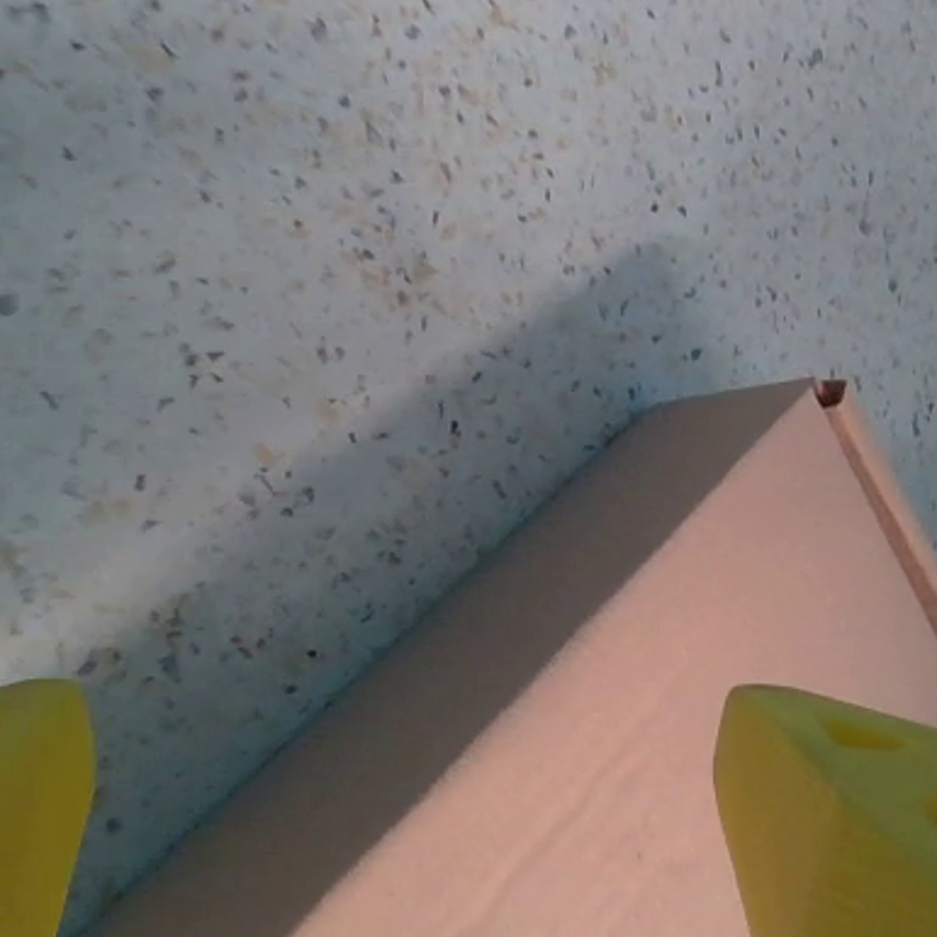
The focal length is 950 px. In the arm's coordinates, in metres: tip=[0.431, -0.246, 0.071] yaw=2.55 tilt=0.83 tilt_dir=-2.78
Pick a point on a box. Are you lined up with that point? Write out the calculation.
Box: pixel (500, 799)
Going straight down, the gripper lands at: (200, 666)
Offset right in the picture ≈ 0.024 m
Offset up in the picture ≈ -0.013 m
Picture right, in the arm's axes = (cos(yaw), sin(yaw)) = (cos(2.55), sin(2.55)) = (-0.830, 0.558)
Picture up, in the arm's axes = (-sin(yaw), cos(yaw)) = (-0.558, -0.830)
Move = offset right · picture right + offset up · picture up = 0.024 · (-0.830, 0.558) + (-0.013) · (-0.558, -0.830) = (-0.013, 0.024) m
New position = tip + move = (0.431, -0.246) + (-0.013, 0.024) = (0.418, -0.222) m
Distance to move = √((-0.013)² + 0.024²) = 0.027 m
Lined up (within 0.02 m)? 0.027 ≥ 0.02, so no
